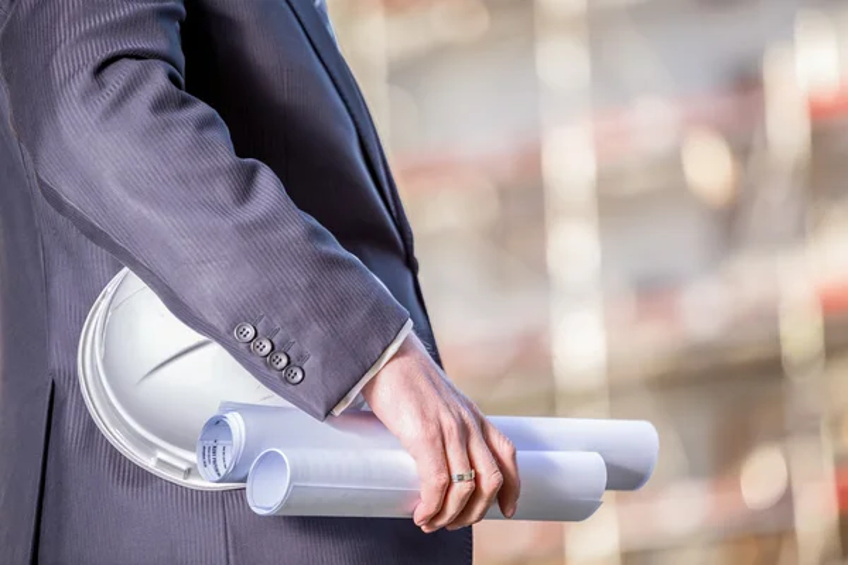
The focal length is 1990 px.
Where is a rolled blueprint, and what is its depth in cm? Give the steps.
Position in the image: (366, 430)
Endpoints: (201, 434), (655, 447)
Span in pixels = sqrt((655 - 201)^2 + (447 - 434)^2) = 454 px
Real span: about 40.9 cm
Depth = focal length * real span / span in pixels = 1990 * 40.9 / 454 = 179.3 cm
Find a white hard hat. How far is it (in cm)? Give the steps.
Position in the image: (157, 382)
Endpoints: (101, 294), (225, 489)
Span in pixels = sqrt((225 - 101)^2 + (489 - 294)^2) = 231 px
Real span: about 22.0 cm
Depth = focal length * real span / span in pixels = 1990 * 22.0 / 231 = 189.5 cm
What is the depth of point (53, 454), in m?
1.95
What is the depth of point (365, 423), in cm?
180.1
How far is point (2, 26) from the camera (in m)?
1.91
